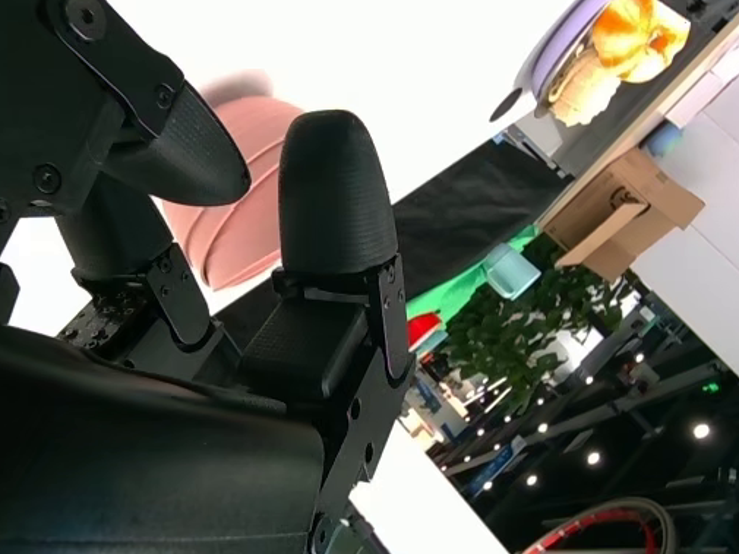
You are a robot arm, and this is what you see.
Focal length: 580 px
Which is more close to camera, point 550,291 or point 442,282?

point 442,282

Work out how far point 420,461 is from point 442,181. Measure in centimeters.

126

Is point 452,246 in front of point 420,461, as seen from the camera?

Yes

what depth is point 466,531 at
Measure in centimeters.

196

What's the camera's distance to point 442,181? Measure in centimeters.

109

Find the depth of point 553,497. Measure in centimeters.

541

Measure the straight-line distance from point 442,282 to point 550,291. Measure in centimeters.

324

